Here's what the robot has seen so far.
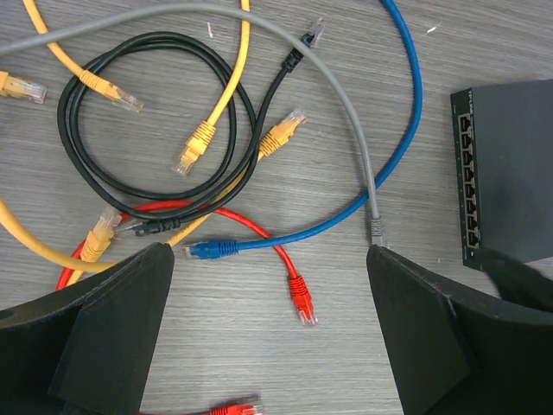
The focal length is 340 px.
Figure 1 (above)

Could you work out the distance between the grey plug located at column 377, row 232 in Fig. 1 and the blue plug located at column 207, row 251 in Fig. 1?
0.138m
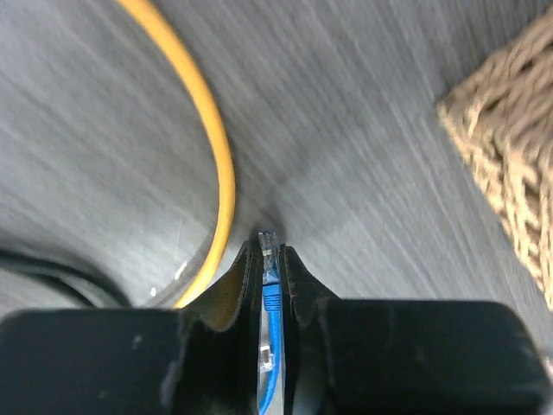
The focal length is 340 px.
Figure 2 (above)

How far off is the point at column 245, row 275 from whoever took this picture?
0.103m
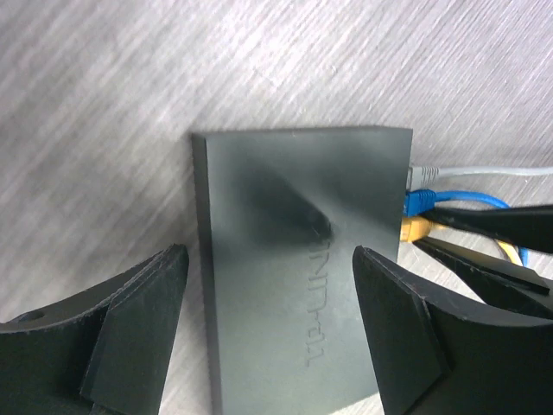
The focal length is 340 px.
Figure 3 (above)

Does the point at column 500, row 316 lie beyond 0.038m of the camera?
Yes
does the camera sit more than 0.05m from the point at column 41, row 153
Yes
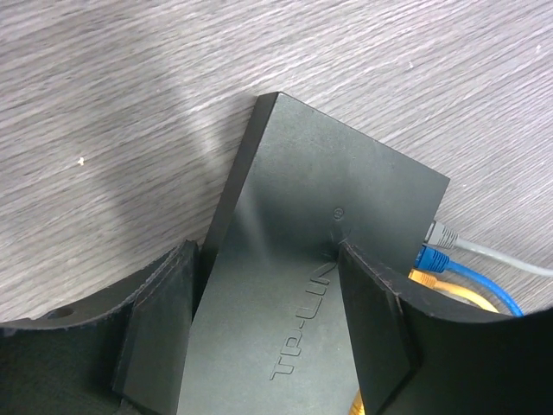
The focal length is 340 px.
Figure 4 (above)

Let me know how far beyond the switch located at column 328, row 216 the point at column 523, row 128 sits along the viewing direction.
0.063m
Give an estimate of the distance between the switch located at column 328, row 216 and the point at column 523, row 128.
0.156m
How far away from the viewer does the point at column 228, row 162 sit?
0.150m
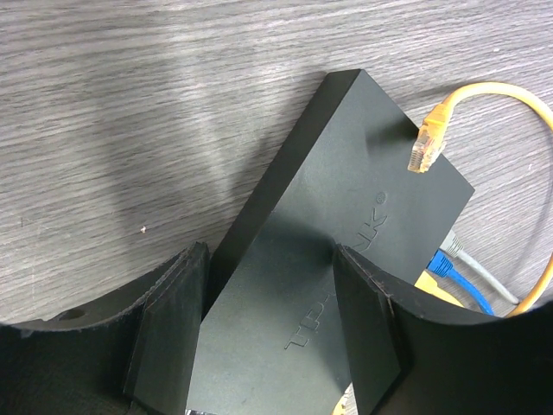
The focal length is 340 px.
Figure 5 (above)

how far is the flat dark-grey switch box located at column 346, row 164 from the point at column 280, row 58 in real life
0.053m
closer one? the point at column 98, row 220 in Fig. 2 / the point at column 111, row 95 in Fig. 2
The point at column 111, row 95 in Fig. 2
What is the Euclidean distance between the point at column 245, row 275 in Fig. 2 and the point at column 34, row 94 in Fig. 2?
0.086m
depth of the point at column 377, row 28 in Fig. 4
0.160m
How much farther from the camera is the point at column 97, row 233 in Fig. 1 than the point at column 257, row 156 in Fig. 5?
0.072m
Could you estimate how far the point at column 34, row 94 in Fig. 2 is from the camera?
0.104m
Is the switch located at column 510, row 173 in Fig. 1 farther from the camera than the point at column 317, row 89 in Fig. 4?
Yes
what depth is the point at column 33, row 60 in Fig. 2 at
0.099m
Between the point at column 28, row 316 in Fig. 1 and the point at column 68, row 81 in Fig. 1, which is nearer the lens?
The point at column 28, row 316 in Fig. 1
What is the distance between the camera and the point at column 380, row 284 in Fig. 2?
0.186m
